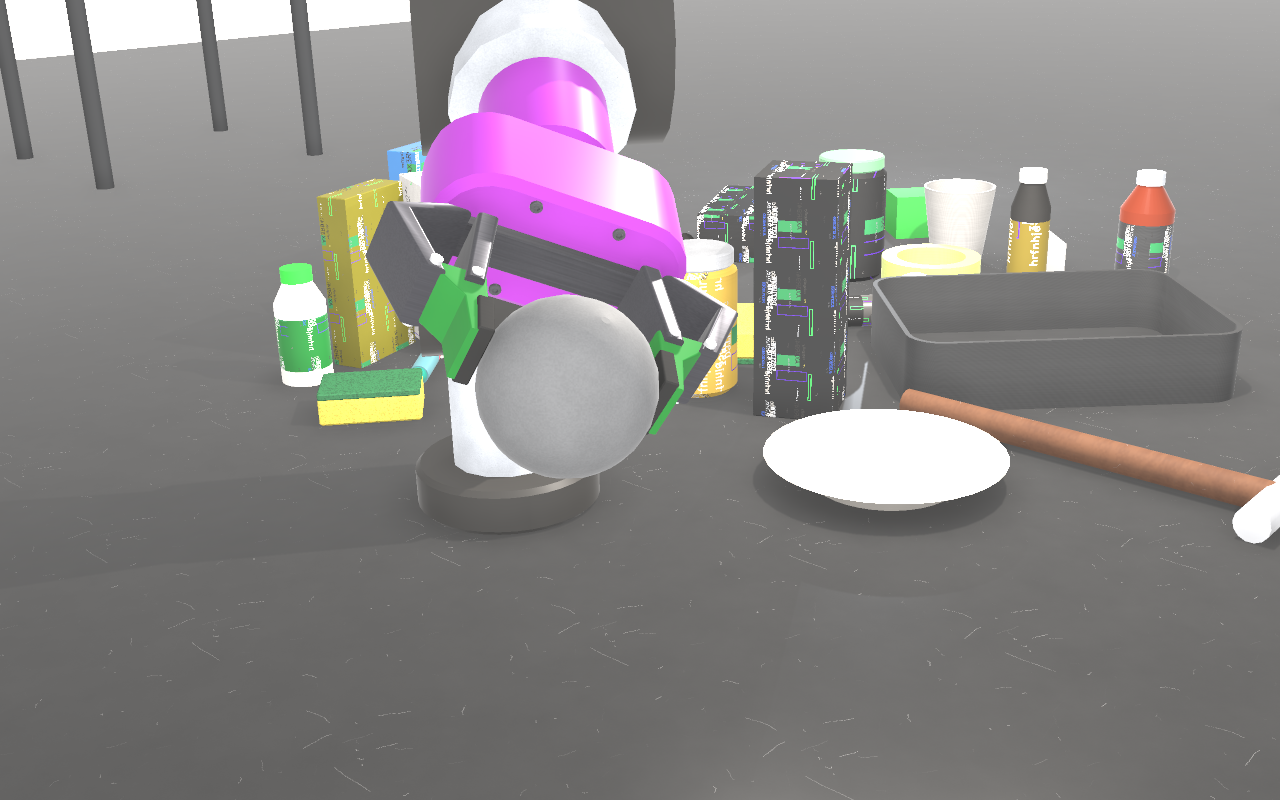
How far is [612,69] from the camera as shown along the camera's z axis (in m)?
0.60

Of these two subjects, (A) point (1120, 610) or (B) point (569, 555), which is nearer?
(A) point (1120, 610)

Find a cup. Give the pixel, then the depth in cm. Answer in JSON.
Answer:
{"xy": [959, 212], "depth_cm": 163.3}

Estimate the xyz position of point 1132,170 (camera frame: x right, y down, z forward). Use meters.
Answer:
(0.773, -0.360, 2.168)

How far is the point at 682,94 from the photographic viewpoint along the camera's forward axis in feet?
9.96

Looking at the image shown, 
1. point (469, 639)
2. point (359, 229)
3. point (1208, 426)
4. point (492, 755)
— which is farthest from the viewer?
point (359, 229)

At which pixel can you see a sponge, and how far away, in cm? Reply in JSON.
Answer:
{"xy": [370, 396], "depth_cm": 122.7}

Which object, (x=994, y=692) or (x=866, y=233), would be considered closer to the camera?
(x=994, y=692)

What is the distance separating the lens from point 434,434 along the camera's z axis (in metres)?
1.21

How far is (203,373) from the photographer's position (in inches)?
54.12

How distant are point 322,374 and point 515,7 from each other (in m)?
0.79

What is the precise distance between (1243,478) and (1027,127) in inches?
64.89

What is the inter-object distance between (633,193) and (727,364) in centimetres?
73.7

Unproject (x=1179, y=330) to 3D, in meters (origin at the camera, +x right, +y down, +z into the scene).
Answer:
(0.531, -0.068, 1.360)

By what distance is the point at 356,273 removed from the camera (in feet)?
4.42

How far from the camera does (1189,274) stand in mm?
1615

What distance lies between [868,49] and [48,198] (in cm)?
226.6

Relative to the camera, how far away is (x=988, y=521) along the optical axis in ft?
3.35

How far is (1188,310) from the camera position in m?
1.34
